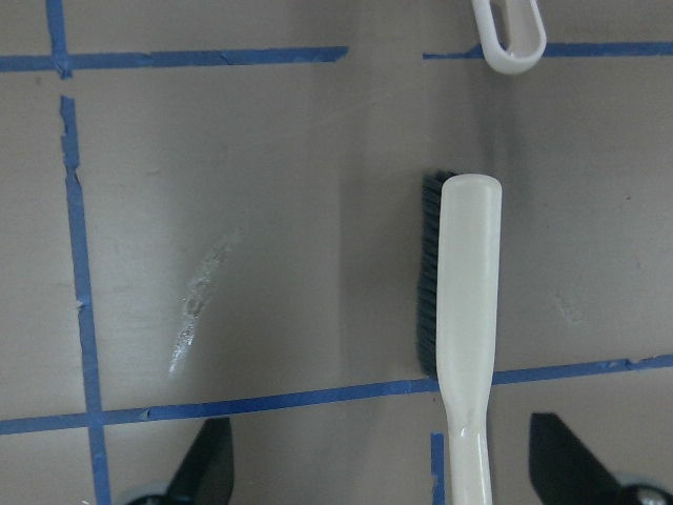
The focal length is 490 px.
Question: How far is it from the spot at pixel x=160, y=196 over to the spot at pixel x=640, y=231 (cm)?
Answer: 34.2

Question: depth from camera for the spot at pixel x=253, y=388
(in cm)
Answer: 33.4

Question: the depth at the spot at pixel x=640, y=231 (cm)?
Answer: 35.9

Question: Depth estimate for the spot at pixel x=446, y=226, please. (in cm)
Answer: 30.1

Question: Give me the range from the camera to the spot at pixel x=385, y=118. (in cm)
Answer: 32.9

